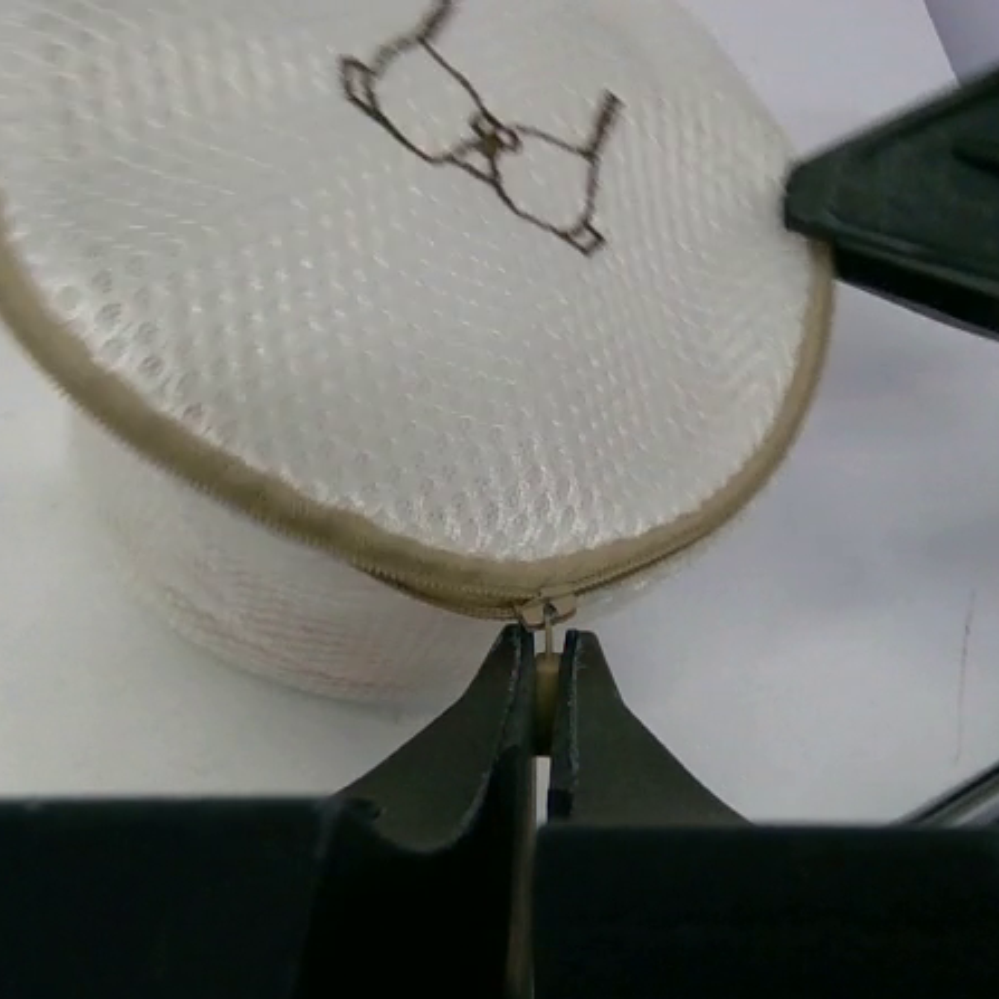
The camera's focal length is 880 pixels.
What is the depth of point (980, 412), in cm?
53.3
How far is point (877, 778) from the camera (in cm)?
39.9
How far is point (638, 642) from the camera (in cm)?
35.1
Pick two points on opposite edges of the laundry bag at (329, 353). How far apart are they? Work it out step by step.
Physical size ≈ 14.2 cm
Edge pixels: (32, 353), (823, 353)
Size in the image = 823 − 32 = 791 px
